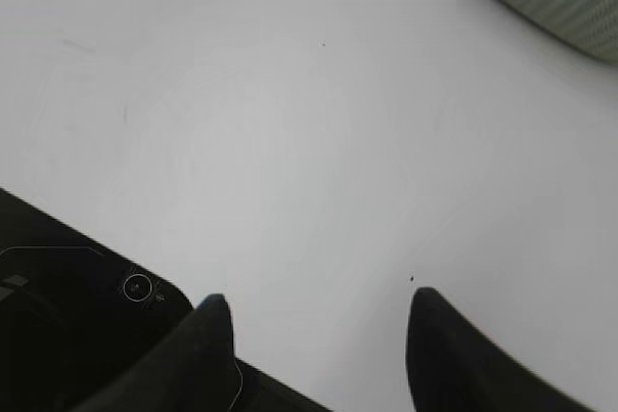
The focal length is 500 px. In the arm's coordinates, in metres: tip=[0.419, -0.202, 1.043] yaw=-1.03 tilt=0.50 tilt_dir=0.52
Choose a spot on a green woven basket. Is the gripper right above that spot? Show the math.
Green woven basket: pixel (610, 30)
Going straight down, the gripper lands at: (310, 284)
Error right in the image ~ 0.206 m
Error up in the image ~ 0.176 m
Image right, in the arm's axes = (cos(yaw), sin(yaw)) = (cos(-1.03), sin(-1.03)) = (0.515, -0.857)
Image up, in the arm's axes = (-sin(yaw), cos(yaw)) = (0.857, 0.515)
Move = error right * image right + error up * image up = 0.206 * (0.515, -0.857) + 0.176 * (0.857, 0.515) = (0.257, -0.086) m
Target = tip + move = (0.419, -0.202) + (0.257, -0.086) = (0.676, -0.288) m
Length of the move = sqrt(0.257**2 + (-0.086)**2) = 0.271 m
Lined up (within 0.02 m)? 0.271 >= 0.02, so no
